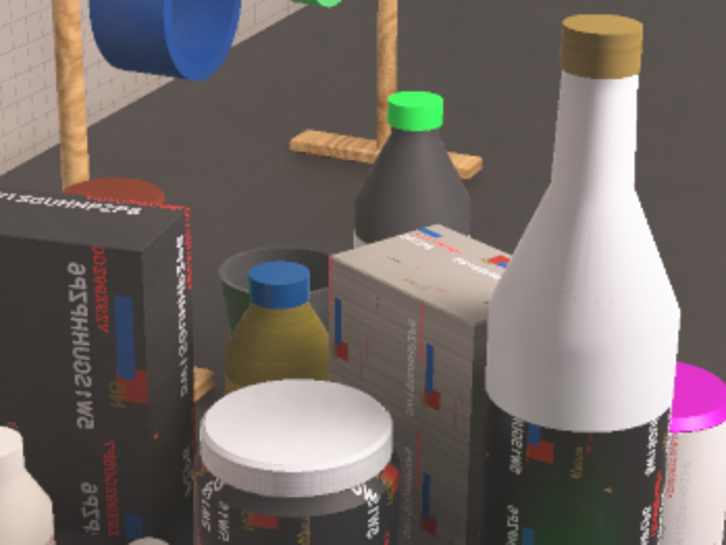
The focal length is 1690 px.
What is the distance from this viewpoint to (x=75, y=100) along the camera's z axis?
95.8 centimetres

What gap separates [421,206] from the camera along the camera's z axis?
0.907 metres

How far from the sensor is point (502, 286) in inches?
26.03

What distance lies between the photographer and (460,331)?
2.282 ft

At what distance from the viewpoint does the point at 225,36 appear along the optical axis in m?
1.018

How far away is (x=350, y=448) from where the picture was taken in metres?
0.666

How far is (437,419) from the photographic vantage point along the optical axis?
72.2 centimetres

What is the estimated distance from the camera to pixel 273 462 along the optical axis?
0.655m

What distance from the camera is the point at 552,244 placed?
640 mm
